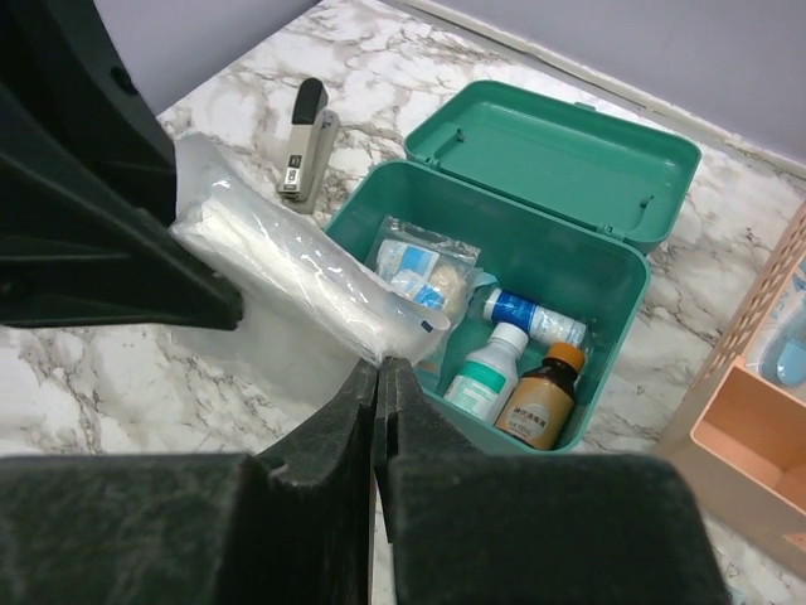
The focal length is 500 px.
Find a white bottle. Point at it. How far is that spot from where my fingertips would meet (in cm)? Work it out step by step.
Where the fingertips would meet: pixel (382, 365), depth ≈ 14.9 cm
White bottle: pixel (485, 381), depth ≈ 37.6 cm
Ahead = object depth - fingertip depth = 37.6 - 14.9 = 22.7 cm
Right of the fingertips ≈ 6.7 cm
Down from the fingertips ≈ 4.0 cm
Total distance = sqrt(ahead^2 + right^2 + down^2) = sqrt(22.7^2 + 6.7^2 + 4.0^2) = 24.0 cm
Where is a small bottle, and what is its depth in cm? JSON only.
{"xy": [542, 403], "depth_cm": 36.3}
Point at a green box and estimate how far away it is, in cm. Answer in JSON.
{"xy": [563, 189], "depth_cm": 40.9}
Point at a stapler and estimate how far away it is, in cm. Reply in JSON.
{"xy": [315, 125], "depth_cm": 53.5}
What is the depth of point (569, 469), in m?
0.034
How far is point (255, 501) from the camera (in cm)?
3.2
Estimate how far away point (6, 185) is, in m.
0.131
